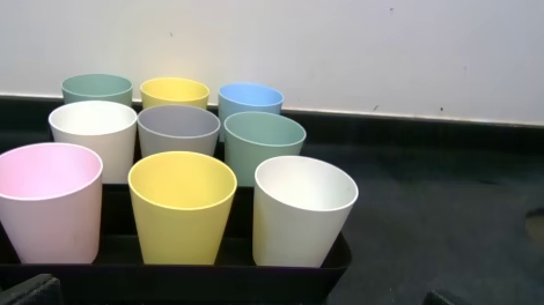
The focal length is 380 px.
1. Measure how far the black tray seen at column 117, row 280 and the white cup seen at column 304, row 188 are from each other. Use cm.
17.3 centimeters
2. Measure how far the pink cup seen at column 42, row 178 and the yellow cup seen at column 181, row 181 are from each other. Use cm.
11.2 centimeters
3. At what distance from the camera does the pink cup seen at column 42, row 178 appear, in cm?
30.2 centimeters
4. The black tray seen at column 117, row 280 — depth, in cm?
26.6 centimeters
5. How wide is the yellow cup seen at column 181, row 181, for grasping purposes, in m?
0.066 meters
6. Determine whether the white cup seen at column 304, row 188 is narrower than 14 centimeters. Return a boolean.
true
